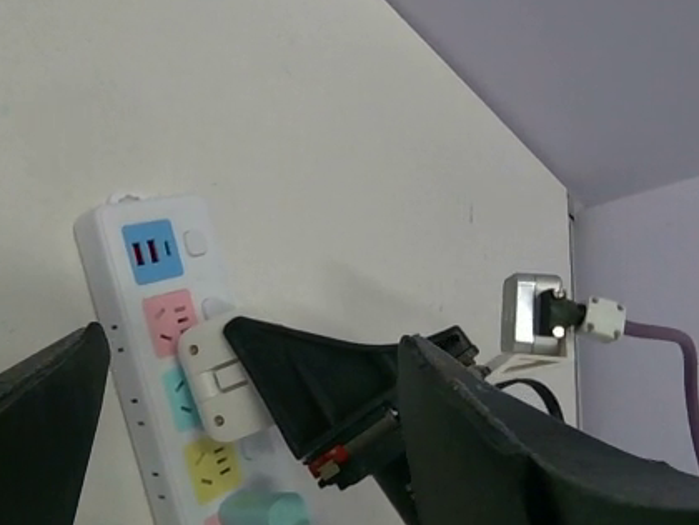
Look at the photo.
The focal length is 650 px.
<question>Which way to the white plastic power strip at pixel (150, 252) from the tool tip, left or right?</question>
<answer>left</answer>
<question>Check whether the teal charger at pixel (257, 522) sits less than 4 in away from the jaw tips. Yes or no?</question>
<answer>No.</answer>
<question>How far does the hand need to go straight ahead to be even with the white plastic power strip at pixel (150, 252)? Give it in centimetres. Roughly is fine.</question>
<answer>Around 16 cm to go.</answer>
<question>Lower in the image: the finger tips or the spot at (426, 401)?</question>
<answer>In the image, the spot at (426, 401) appears lower than the finger tips.</answer>
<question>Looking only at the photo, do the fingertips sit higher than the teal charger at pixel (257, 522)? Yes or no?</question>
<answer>Yes.</answer>
